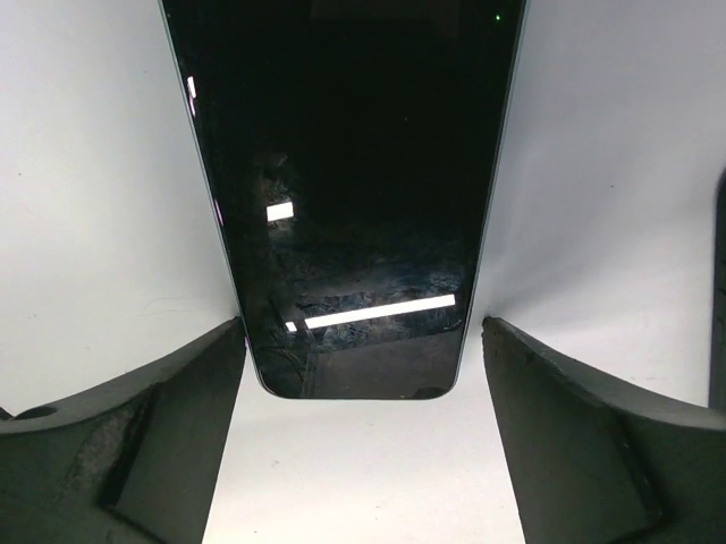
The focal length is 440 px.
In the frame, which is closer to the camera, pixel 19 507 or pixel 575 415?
pixel 19 507

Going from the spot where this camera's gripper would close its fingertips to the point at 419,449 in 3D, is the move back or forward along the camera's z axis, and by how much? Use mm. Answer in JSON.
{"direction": "forward", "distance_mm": 47}

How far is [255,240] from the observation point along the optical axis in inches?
4.68

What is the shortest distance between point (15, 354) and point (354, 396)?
0.12m

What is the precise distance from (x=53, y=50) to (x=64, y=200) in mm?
39

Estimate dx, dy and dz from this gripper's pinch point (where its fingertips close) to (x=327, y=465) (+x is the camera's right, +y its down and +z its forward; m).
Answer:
(-0.017, 0.070, 0.055)

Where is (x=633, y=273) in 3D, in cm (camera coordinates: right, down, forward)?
(8.2, -0.1, 13.6)

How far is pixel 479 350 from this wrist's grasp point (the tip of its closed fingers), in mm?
43

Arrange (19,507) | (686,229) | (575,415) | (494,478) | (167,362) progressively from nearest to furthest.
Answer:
1. (19,507)
2. (575,415)
3. (167,362)
4. (686,229)
5. (494,478)

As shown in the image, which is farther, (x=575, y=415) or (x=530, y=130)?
(x=530, y=130)

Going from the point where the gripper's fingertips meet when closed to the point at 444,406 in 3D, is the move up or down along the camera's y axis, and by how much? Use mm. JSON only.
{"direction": "down", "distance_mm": 35}

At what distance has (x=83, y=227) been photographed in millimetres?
123

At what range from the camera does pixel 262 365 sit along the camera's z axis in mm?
150

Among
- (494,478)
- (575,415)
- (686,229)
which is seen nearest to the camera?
(575,415)

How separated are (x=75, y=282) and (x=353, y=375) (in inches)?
3.66

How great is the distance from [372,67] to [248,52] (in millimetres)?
25

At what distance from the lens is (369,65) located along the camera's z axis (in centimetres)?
9.2

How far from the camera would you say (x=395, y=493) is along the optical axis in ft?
0.73

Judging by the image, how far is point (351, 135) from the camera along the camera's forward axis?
0.10 m

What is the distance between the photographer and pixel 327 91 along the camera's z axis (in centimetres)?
9.5

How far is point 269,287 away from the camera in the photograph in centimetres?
12.9

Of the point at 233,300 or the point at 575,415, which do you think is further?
the point at 233,300

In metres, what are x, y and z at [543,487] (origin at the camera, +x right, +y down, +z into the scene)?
(0.040, 0.047, 0.098)

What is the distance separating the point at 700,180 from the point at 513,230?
4.9 cm

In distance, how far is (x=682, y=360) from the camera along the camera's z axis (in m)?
0.16

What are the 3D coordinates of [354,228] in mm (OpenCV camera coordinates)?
(-3, -12, 116)

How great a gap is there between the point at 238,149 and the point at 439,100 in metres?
0.05
